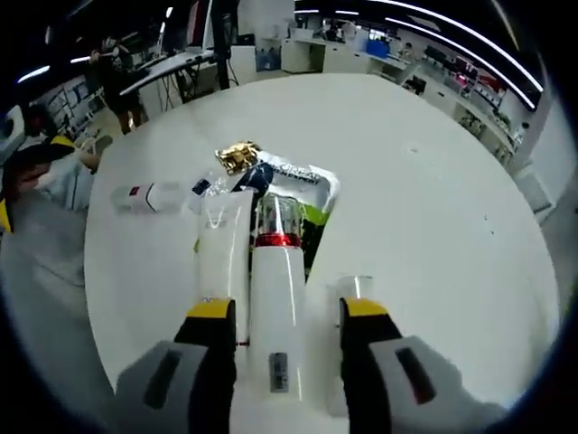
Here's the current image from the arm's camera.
Operator: Does the gap between the lens and point column 272, row 277 exceed 6.3 centimeters?
Robot: Yes
Operator: Compare the plain white tube @ column 217, row 258 with point column 154, row 206: which one is closer to the camera?
Robot: plain white tube @ column 217, row 258
Operator: Tell me how far into the scene the gold packet @ column 237, row 155 sits, measured from the camera. Give it in centimeters. Digits only.
Robot: 25.7
Operator: Estimate how far from the lens the printed sachet @ column 302, row 176 is. Give it in centimeters. Digits only.
Robot: 23.3
